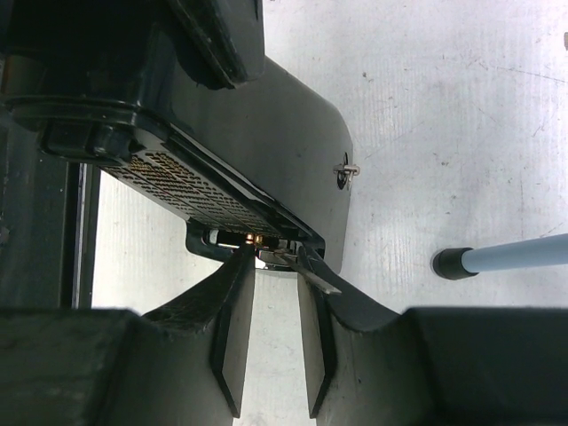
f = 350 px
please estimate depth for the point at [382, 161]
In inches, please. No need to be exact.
It's about 10 inches away.
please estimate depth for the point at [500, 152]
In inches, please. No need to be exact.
It's about 9 inches away.
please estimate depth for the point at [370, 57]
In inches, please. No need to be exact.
It's about 10 inches away.
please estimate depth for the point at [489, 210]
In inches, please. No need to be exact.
It's about 9 inches away.
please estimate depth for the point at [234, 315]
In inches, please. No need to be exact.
It's about 3 inches away.
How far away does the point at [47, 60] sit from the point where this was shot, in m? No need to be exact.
0.06 metres or so.
